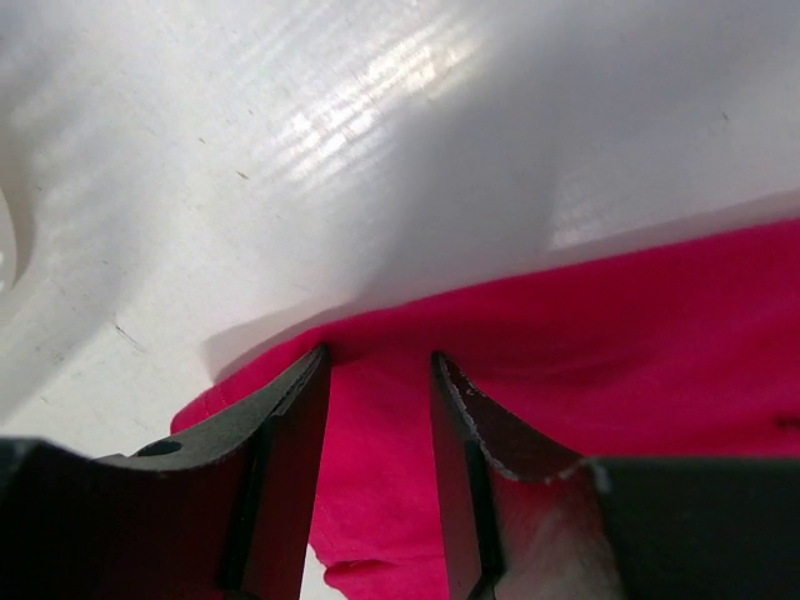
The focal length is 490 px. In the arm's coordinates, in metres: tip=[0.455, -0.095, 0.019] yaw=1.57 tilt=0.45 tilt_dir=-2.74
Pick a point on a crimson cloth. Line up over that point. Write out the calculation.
Crimson cloth: pixel (659, 350)
Going straight down, the gripper lands at: (382, 353)
Error right in the image ≈ 0.079 m
Error up in the image ≈ 0.011 m
Image right, in the arm's axes = (cos(yaw), sin(yaw)) = (cos(1.57), sin(1.57)) = (0.001, 1.000)
Image up, in the arm's axes = (-sin(yaw), cos(yaw)) = (-1.000, 0.001)
Move = error right * image right + error up * image up = 0.079 * (0.001, 1.000) + 0.011 * (-1.000, 0.001) = (-0.011, 0.079) m
Goal = tip + move = (0.455, -0.095) + (-0.011, 0.079) = (0.444, -0.016) m
Distance to move = sqrt((-0.011)^2 + 0.079^2) = 0.080 m
Lined up to begin with (within 0.02 m)? 0.080 >= 0.02, so no
